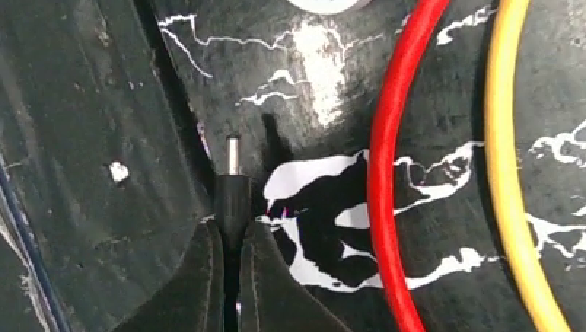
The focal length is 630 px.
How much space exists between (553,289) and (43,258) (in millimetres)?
144

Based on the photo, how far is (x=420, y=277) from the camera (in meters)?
0.16

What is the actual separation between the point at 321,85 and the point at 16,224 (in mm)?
104

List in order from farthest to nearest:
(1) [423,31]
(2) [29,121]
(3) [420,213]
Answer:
1. (2) [29,121]
2. (3) [420,213]
3. (1) [423,31]

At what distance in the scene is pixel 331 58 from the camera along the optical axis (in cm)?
15.6

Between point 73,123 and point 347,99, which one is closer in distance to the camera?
point 347,99

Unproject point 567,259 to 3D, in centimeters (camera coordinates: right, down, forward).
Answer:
(6.4, 2.2, 15.4)

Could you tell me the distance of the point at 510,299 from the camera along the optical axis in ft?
0.52

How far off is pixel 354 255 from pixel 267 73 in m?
0.05

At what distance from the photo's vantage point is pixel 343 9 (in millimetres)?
131

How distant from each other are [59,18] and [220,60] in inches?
2.01

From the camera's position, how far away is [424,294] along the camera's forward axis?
0.16 meters

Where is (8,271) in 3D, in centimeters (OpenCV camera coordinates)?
(-8.9, 3.3, 19.2)

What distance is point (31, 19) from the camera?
0.576 ft

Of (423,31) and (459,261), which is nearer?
(423,31)

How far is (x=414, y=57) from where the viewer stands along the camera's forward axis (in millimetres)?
140

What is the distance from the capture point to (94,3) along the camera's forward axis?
6.71 inches

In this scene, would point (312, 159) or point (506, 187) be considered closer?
point (506, 187)

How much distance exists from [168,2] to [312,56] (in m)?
0.04

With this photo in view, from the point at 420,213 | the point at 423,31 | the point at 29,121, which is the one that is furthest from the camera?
the point at 29,121

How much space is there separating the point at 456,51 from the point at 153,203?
9.1cm

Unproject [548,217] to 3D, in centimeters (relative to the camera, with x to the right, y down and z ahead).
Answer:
(5.9, 1.2, 15.3)

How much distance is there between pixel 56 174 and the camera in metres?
0.18
